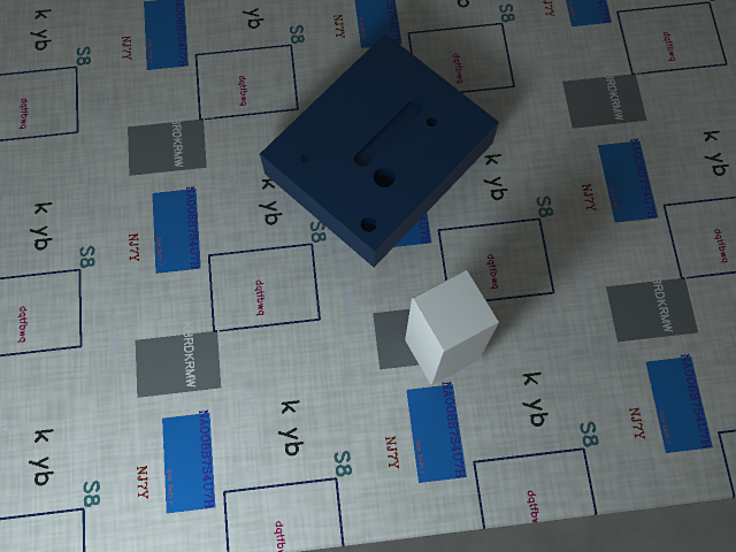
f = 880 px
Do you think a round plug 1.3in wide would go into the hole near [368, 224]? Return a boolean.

false

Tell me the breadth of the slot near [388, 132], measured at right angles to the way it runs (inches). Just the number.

0.6

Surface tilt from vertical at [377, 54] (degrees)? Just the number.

90

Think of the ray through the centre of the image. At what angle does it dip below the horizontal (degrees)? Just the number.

72

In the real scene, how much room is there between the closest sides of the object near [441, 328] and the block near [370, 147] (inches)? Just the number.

3.0

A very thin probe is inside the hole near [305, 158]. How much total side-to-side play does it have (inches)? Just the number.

0.4

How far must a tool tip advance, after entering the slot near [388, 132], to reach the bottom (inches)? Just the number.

0.3

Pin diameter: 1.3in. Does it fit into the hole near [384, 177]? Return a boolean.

false

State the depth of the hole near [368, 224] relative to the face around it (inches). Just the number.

0.7

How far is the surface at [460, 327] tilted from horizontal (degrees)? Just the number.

0

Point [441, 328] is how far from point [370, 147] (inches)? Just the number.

9.2

